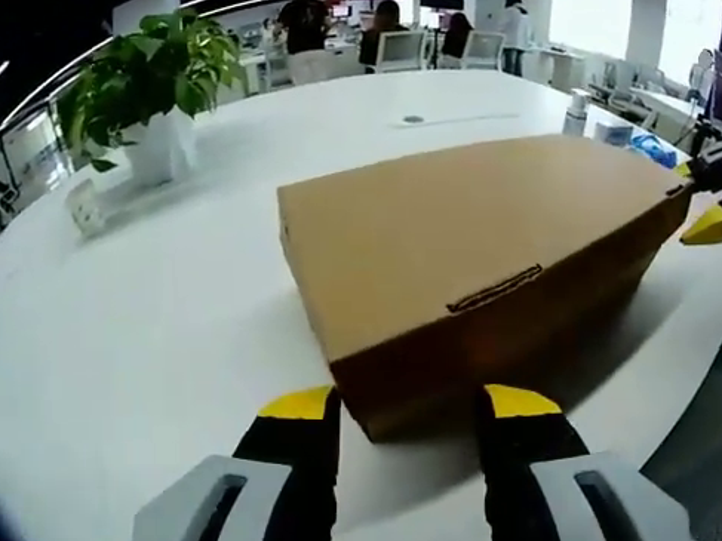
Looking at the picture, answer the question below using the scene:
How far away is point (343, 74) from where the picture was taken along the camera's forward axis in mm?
2685

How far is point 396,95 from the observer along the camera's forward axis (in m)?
0.699

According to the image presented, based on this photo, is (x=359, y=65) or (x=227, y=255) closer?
(x=227, y=255)

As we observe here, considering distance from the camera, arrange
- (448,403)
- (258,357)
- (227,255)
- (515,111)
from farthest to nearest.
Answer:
(515,111), (227,255), (258,357), (448,403)

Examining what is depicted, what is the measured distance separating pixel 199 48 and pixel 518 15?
11.553 feet

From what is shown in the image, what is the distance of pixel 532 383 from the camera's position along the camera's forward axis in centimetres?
17.8

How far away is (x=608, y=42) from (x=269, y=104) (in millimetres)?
5336

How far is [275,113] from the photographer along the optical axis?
687mm

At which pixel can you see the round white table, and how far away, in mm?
(148, 328), 248 mm

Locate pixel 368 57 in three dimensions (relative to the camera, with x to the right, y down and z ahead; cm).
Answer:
(-0.5, -182.1, 224.8)

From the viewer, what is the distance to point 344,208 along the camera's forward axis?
159 millimetres

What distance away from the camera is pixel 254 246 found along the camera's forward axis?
0.312 meters

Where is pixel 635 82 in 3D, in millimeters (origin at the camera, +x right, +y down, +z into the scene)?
(3444, -2437, 2293)

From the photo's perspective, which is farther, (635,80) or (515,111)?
(635,80)

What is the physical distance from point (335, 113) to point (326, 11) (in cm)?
247.3

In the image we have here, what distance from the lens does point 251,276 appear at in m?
0.282

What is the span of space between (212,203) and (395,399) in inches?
14.98

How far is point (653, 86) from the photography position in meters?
2.081
